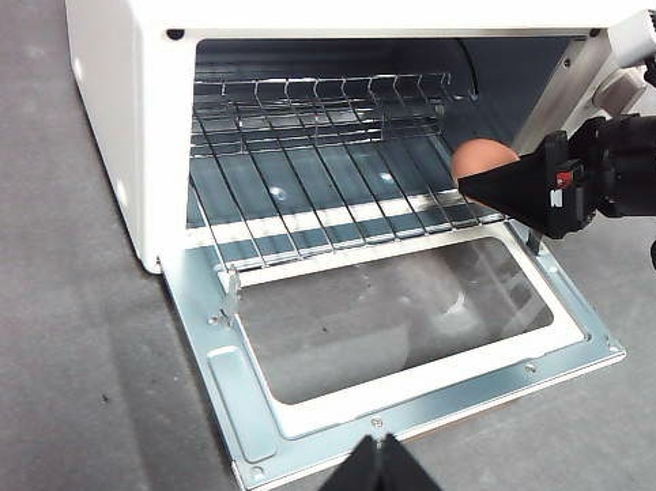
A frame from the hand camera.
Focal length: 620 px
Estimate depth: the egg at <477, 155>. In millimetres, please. 438 mm
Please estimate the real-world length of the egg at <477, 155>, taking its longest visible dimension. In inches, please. 1.6 in
